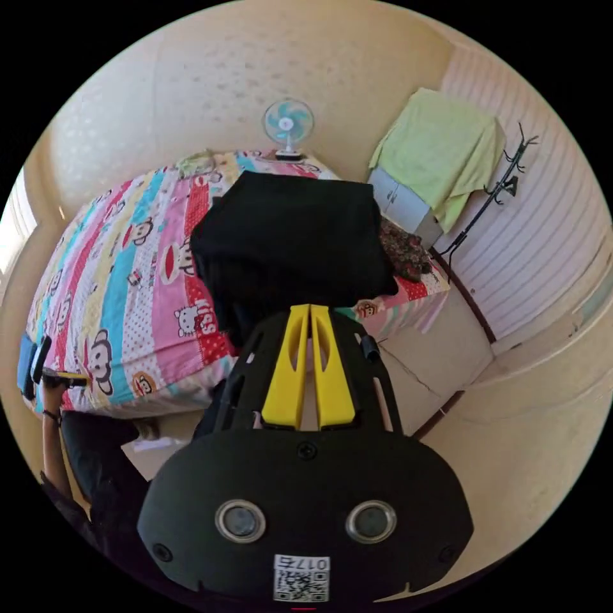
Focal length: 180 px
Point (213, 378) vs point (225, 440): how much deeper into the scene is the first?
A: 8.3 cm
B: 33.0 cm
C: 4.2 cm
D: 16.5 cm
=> B
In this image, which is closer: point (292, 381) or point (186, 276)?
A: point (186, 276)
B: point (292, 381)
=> B
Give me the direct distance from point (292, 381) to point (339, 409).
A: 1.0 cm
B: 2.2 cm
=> B
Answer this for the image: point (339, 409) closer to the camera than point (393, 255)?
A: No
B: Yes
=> B
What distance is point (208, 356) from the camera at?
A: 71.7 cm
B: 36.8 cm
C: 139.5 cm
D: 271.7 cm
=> B
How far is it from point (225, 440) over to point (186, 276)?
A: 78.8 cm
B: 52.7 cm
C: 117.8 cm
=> B
